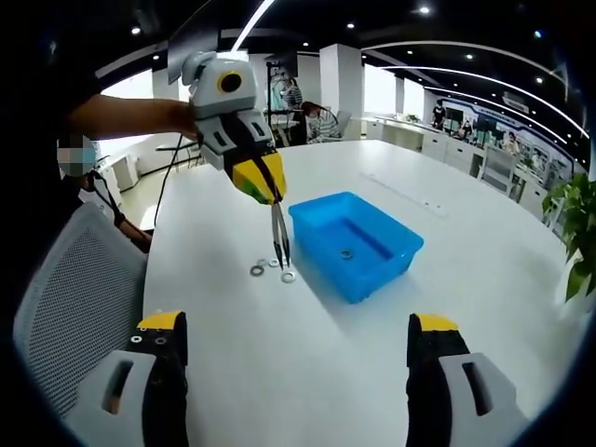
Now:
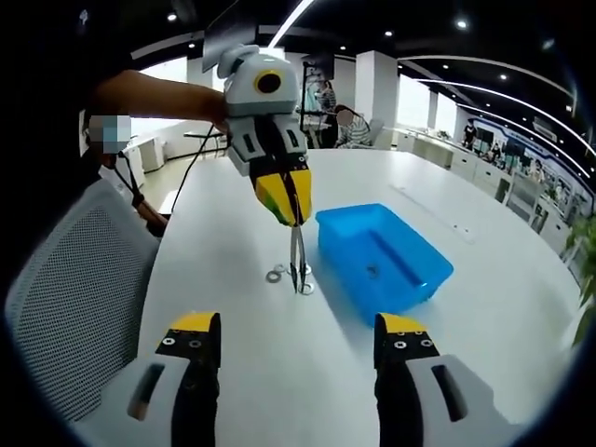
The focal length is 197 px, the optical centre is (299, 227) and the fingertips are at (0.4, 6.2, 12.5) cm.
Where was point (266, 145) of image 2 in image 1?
[236, 138]
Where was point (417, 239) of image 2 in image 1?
[386, 219]
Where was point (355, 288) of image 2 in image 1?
[333, 271]
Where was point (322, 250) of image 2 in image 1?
[298, 240]
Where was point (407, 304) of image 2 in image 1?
[383, 278]
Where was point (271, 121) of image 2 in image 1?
[236, 117]
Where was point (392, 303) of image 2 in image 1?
[368, 279]
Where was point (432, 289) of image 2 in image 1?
[406, 262]
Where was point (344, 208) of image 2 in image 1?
[315, 199]
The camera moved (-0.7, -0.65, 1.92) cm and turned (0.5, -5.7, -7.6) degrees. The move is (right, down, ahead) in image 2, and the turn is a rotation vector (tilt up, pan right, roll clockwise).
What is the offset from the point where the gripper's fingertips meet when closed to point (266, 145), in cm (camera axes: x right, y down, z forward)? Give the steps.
Match in image 1: (236, 138)
Lens distortion: too large to triangulate
Depth by eye ≈ 18.2 cm
Right of the camera ≈ -3.2 cm
Down from the camera ≈ -8.1 cm
From the fingertips = (right, down, depth) - fingertips = (-3.2, -8.1, 18.2) - (0.4, 6.2, 12.5) = (-3.6, -14.3, 5.7) cm
Between the fingers? no
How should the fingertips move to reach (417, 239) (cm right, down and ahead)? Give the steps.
Match in image 1: (386, 219)
Lens distortion: too large to triangulate
Depth by eye ≈ 23.2 cm
Right of the camera ≈ 16.0 cm
Down from the camera ≈ 1.6 cm
From the fingertips = (right, down, depth) - fingertips = (16.0, 1.6, 23.2) - (0.4, 6.2, 12.5) = (15.6, -4.6, 10.7) cm
Between the fingers? no
